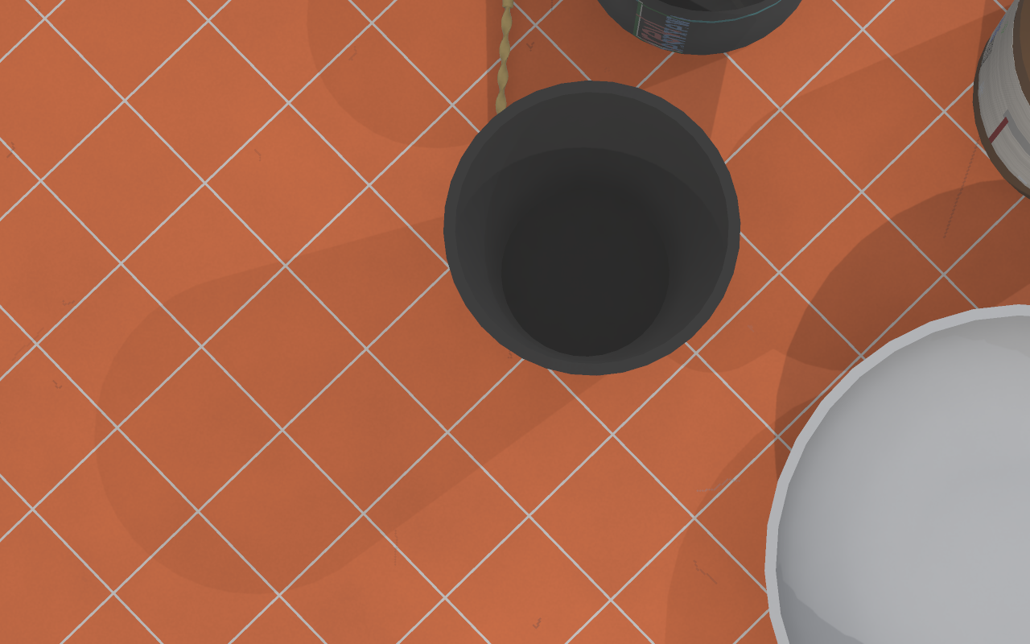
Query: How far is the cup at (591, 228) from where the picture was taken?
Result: 117.5 cm.
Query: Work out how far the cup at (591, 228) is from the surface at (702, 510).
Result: It's about 8.4 cm.
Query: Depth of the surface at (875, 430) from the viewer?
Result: Maybe 116.0 cm.
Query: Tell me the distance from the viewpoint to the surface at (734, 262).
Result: Close to 107.0 cm.
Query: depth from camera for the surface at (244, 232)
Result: The surface at (244, 232) sits about 117.9 cm away.
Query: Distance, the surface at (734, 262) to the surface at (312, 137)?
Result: That's roughly 16.3 cm.
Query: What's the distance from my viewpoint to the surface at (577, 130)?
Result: It's 111.2 cm away.
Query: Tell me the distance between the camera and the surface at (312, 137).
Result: The depth is 118.2 cm.
